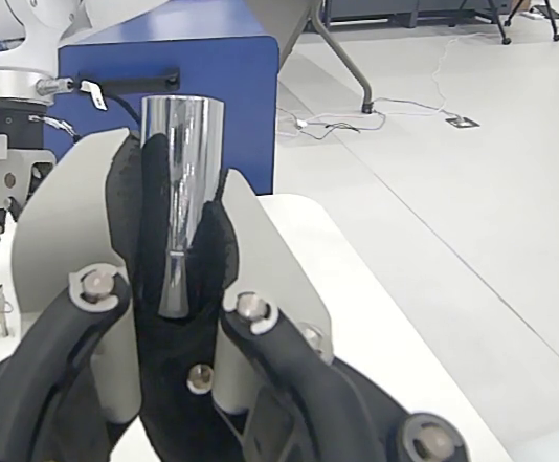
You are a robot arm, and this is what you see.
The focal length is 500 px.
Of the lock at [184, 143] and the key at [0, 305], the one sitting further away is the key.
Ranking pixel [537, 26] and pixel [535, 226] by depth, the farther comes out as pixel [537, 26].
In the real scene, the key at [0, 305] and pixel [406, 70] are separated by 11.1 ft, point to point.
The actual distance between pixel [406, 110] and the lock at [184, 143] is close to 9.4 ft.
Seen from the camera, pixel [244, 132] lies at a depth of 2.4 ft.
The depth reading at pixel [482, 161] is 7.7 ft.
